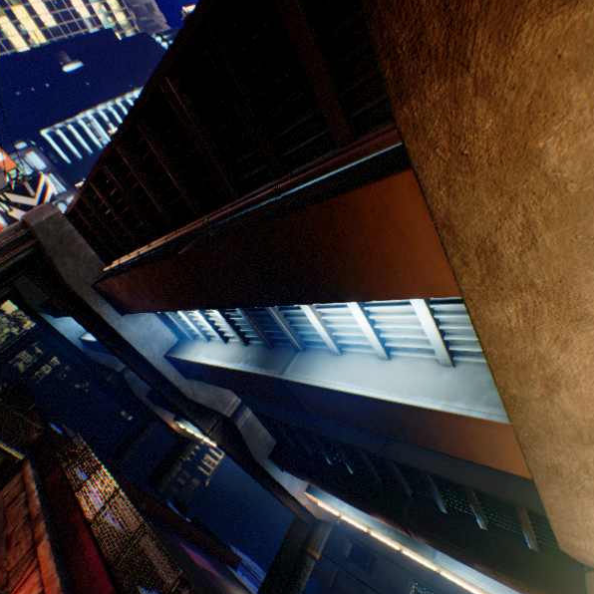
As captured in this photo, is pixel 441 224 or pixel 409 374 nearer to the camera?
pixel 441 224

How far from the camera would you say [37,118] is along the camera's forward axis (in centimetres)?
4694

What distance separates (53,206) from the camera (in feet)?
50.4

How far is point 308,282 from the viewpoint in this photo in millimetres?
6577

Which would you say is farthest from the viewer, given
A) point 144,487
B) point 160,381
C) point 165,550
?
point 144,487

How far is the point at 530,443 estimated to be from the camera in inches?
196

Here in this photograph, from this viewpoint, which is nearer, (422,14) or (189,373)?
(422,14)

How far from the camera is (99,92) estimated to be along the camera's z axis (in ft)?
174

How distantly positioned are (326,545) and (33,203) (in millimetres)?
45354

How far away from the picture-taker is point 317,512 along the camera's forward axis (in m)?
26.7

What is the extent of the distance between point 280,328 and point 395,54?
30.6 feet

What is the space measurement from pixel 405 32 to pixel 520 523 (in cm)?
1633

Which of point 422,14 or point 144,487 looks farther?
point 144,487

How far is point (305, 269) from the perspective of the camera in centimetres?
634

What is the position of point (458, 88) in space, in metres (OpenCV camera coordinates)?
(1.24, -1.60, 2.50)

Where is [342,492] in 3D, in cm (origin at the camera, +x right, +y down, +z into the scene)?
(265, 1152, 1868)

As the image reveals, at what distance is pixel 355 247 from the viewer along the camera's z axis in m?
5.27

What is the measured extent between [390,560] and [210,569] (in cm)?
2040

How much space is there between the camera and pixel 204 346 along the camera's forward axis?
1660cm

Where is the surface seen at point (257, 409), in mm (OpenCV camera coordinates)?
(-2845, 8066, 22733)

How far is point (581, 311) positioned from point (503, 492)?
40.1 ft

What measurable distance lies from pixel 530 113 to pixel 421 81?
84 centimetres

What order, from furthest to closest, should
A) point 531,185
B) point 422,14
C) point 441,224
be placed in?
point 441,224 > point 531,185 > point 422,14
